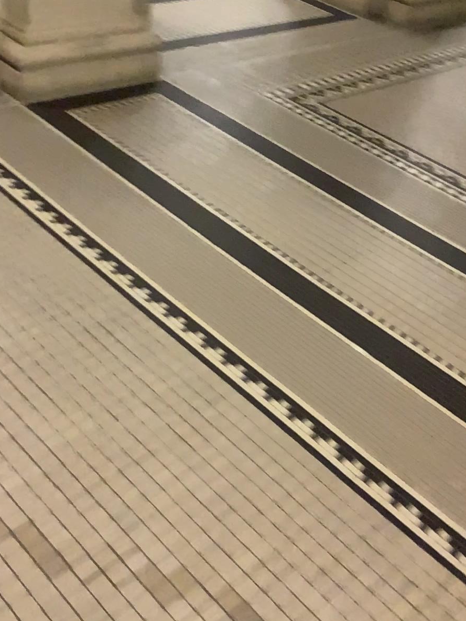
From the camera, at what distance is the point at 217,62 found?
3.97m

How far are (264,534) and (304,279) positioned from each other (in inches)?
38.7

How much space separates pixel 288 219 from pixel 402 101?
1437 mm

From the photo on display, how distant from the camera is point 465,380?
2.28 m

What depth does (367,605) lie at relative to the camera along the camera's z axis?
168 cm

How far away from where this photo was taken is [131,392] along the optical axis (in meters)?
2.04

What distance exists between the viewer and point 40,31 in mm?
3223

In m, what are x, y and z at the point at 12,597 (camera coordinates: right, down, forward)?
(-0.40, 0.52, 1.56)

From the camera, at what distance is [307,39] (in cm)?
449

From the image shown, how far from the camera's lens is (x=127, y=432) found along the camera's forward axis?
1.94m

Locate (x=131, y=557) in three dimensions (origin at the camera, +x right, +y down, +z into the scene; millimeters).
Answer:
(-201, 486, 1671)

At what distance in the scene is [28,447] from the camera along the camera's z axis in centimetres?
185

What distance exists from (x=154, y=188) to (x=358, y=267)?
76 cm

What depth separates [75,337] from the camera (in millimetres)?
2173

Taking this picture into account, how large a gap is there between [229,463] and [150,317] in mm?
544

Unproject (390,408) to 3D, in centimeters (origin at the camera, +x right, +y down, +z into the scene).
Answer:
(40, 25, 215)

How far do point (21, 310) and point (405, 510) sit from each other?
1.10 metres
